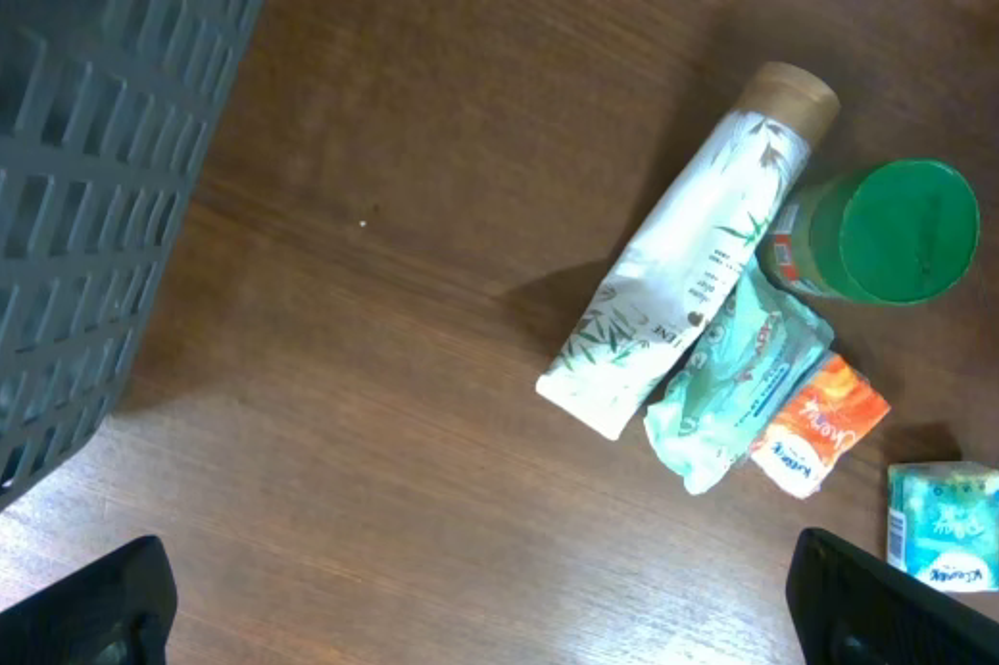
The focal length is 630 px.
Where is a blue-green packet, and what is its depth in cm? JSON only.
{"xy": [763, 343], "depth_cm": 32.9}
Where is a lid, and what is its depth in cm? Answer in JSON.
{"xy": [909, 233], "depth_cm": 28.0}
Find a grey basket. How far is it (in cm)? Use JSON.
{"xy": [47, 102], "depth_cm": 17.2}
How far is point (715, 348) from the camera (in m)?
0.331
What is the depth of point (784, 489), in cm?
36.4
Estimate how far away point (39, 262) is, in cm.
20.2
